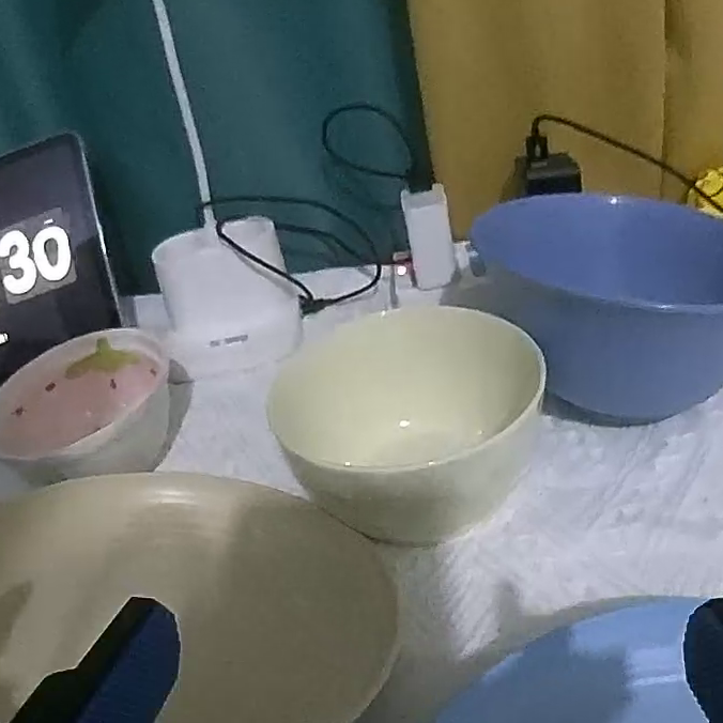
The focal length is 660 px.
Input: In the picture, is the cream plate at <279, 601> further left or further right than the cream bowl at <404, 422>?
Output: left
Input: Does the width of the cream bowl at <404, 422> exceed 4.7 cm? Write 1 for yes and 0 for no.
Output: 1
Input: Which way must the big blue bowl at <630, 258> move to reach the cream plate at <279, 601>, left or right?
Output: left
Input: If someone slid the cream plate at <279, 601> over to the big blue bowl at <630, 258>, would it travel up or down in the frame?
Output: up
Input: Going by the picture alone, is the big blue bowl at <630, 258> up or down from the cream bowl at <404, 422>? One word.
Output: up
